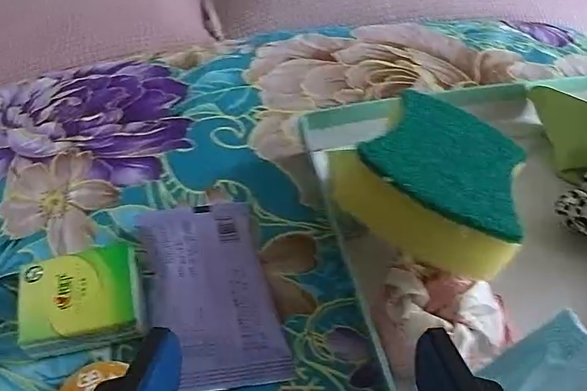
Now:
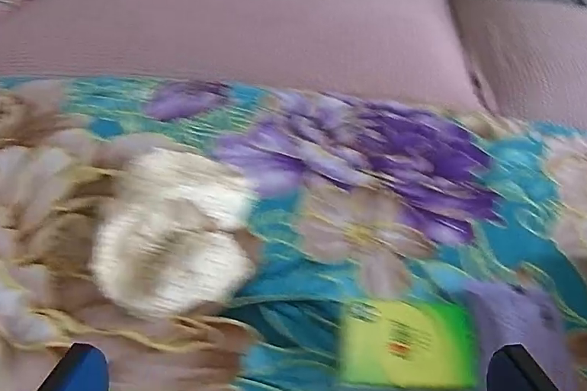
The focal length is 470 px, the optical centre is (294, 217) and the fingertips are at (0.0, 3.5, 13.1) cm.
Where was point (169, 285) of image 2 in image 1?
out of view
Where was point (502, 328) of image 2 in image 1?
[164, 254]
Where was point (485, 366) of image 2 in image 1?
[148, 297]
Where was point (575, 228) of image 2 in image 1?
[279, 128]
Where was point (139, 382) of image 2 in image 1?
out of view
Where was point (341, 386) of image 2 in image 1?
[24, 349]
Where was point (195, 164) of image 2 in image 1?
out of view
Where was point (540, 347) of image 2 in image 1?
[215, 262]
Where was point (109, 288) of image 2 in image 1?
out of view
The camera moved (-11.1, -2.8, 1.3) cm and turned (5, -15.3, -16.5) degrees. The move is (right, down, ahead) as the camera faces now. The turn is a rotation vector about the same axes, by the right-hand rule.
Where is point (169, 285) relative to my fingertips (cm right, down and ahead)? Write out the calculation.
Match in image 1: out of view, so can't triangulate
Depth by eye ≈ 22.3 cm
Right of the camera ≈ -6.1 cm
Down from the camera ≈ 3.3 cm
Offset = (right, down, depth) - fingertips = (-6.1, 3.3, 22.3) - (0.0, 3.5, 13.1) = (-6.1, -0.2, 9.2) cm
Between the fingers? no
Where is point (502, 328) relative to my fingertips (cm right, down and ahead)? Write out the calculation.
Match in image 1: (164, 254)
Lens distortion: too large to triangulate
Depth by eye ≈ 21.3 cm
Right of the camera ≈ 10.4 cm
Down from the camera ≈ 5.5 cm
Offset = (right, down, depth) - fingertips = (10.4, 5.5, 21.3) - (0.0, 3.5, 13.1) = (10.4, 2.0, 8.2) cm
Between the fingers? no
